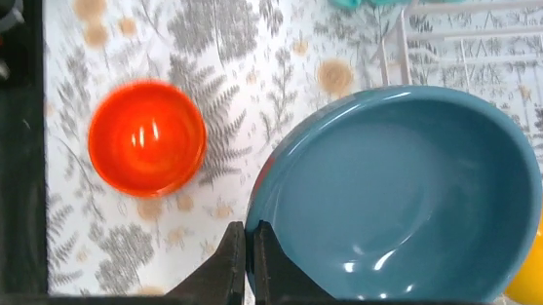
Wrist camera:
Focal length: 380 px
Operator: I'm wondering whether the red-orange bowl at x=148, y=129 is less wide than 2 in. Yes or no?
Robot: no
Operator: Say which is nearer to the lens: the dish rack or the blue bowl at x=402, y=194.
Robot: the blue bowl
